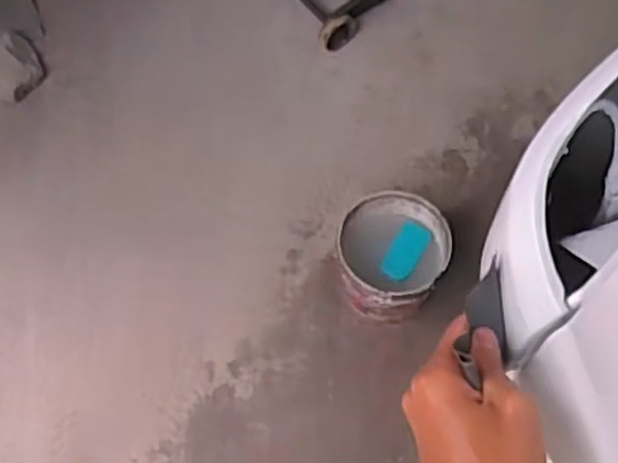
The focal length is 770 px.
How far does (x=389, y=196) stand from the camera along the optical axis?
4.751 feet

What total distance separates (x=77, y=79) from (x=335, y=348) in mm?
901

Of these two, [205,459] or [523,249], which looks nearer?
[523,249]

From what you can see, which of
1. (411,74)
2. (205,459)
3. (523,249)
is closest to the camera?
(523,249)

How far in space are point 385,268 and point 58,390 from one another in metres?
0.667

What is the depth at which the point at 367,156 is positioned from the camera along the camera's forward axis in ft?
5.637

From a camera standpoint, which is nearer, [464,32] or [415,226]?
[415,226]

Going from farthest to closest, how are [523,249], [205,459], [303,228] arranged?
[303,228], [205,459], [523,249]

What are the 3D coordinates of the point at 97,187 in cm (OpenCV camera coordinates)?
(-45.8, -9.6, 168.6)

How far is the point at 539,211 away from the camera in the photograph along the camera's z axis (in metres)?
0.440

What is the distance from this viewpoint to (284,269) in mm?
1575

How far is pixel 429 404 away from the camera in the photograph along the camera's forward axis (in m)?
0.415

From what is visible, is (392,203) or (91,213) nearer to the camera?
(392,203)

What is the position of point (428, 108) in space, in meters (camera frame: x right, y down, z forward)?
(0.276, -0.284, 1.776)

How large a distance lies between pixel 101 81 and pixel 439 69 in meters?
0.802

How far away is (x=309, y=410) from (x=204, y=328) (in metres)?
0.257

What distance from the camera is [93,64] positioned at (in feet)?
6.114

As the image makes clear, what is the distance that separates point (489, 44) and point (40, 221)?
3.631 feet

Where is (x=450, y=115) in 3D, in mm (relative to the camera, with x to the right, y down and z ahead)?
(323, -264, 1760)

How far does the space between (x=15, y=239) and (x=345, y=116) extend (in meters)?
0.755

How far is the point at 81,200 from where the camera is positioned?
1.659 m

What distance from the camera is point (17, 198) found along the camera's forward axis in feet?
5.406

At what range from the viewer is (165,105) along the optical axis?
186.9cm
